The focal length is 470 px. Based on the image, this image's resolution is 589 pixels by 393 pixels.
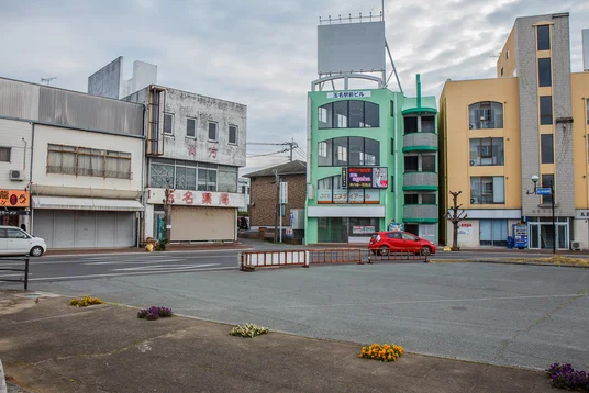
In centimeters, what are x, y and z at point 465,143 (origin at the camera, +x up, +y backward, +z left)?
(495, -4349, -1587)

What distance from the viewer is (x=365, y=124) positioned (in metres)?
43.9

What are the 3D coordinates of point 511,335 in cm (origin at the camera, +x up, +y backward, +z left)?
(-261, -877, -407)

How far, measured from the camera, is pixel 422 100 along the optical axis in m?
44.4

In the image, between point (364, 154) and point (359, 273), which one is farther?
point (364, 154)

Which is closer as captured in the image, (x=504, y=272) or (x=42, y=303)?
(x=42, y=303)

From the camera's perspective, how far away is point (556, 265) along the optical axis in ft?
74.3

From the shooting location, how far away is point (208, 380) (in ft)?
19.3

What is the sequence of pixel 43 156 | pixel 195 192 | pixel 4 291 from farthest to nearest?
pixel 195 192
pixel 43 156
pixel 4 291

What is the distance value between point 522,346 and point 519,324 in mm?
1932

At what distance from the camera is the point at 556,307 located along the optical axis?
11738 millimetres

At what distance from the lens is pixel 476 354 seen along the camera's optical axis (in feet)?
24.5

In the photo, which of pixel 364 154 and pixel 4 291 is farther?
pixel 364 154

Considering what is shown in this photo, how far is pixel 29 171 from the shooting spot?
29.0m

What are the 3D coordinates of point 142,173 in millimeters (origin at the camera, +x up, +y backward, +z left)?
(1696, -35025, 11470)

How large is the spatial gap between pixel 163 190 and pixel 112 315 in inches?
1052

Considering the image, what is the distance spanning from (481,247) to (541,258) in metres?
16.8

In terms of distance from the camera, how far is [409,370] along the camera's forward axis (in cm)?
635

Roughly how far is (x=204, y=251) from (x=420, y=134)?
23320 mm

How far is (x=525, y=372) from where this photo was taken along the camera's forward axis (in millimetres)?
6324

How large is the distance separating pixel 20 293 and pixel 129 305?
359cm

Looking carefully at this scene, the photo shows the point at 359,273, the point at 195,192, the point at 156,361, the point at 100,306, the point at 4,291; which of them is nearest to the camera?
the point at 156,361

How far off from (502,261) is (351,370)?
20.6 metres
